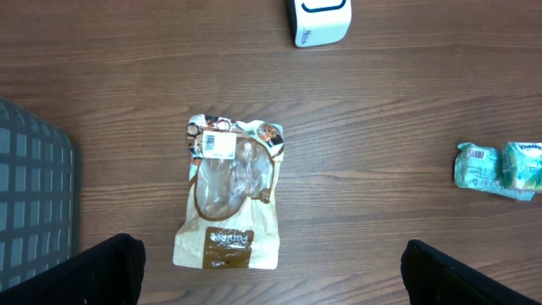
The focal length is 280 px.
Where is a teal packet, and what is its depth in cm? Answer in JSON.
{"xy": [478, 165], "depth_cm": 44.3}
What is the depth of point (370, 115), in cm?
47.0
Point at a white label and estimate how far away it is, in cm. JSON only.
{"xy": [218, 141], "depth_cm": 41.0}
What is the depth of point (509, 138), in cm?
48.4
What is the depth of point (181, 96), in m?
0.448
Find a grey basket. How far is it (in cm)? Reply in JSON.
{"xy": [40, 176], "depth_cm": 31.5}
